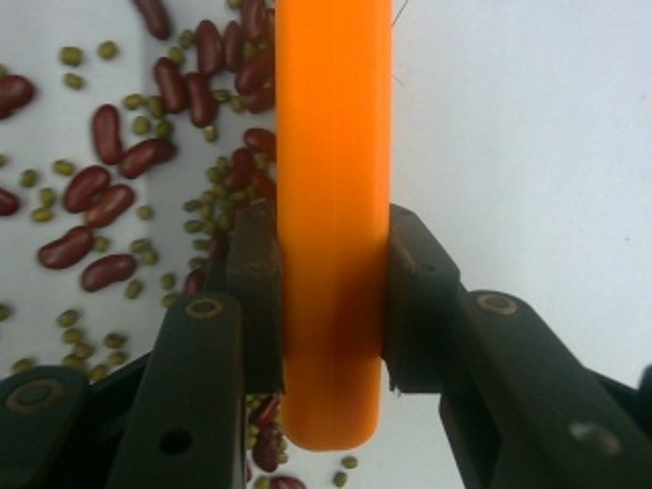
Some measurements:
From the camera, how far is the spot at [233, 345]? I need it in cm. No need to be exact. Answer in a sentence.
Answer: The spot at [233, 345] is at a depth of 6 cm.
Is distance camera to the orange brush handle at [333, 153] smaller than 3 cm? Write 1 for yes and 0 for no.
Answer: 0
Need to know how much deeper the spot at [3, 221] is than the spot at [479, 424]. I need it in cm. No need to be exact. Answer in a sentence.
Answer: The spot at [3, 221] is farther from the camera than the spot at [479, 424] by 4 cm.
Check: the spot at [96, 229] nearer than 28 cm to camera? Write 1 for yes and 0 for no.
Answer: 1
